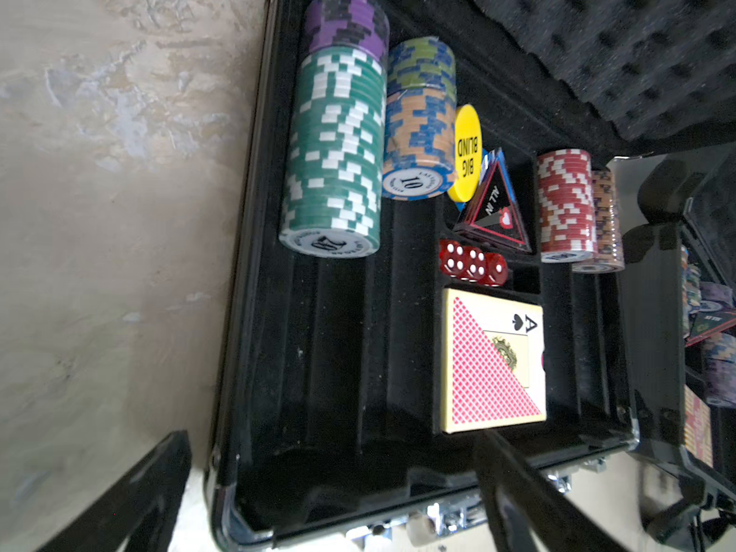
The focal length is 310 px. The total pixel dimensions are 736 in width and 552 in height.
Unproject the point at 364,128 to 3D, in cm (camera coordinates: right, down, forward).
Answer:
(-0.2, -5.2, 11.6)

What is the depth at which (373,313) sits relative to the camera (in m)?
0.152

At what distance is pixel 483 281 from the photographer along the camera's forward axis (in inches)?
7.65

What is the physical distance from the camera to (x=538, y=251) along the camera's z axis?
22.8 centimetres

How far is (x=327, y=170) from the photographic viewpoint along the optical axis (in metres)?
0.109

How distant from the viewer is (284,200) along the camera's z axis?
11.4cm

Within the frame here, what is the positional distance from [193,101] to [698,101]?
1.044 ft

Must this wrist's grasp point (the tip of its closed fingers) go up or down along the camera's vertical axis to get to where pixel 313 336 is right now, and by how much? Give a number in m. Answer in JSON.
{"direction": "up", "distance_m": 0.023}

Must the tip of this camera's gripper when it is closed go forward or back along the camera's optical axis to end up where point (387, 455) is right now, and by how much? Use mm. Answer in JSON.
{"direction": "forward", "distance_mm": 41}

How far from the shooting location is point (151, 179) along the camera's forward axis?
0.107 m

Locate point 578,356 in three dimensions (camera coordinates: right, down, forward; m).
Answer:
(0.158, 0.057, 0.258)

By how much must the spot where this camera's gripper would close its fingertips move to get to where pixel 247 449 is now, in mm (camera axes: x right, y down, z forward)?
(-28, 4, 1)

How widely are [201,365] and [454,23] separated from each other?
0.198 m

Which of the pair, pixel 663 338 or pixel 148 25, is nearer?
pixel 148 25

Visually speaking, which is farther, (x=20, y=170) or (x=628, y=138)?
(x=628, y=138)

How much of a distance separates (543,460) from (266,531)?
145mm

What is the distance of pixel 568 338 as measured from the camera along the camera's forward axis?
0.246 meters

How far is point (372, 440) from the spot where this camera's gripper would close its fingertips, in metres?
0.055

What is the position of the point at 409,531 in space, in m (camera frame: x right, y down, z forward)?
(0.019, 0.117, 0.157)

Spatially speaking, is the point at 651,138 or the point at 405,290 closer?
the point at 405,290

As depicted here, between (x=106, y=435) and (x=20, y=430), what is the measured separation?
0.022 m

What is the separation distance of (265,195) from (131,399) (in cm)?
8.0

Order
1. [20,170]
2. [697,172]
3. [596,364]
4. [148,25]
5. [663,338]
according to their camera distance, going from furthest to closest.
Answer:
[697,172]
[663,338]
[596,364]
[148,25]
[20,170]

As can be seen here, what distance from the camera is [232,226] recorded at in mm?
125

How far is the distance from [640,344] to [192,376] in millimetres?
372

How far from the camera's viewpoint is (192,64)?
12.2cm

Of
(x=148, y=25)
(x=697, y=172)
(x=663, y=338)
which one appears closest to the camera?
(x=148, y=25)
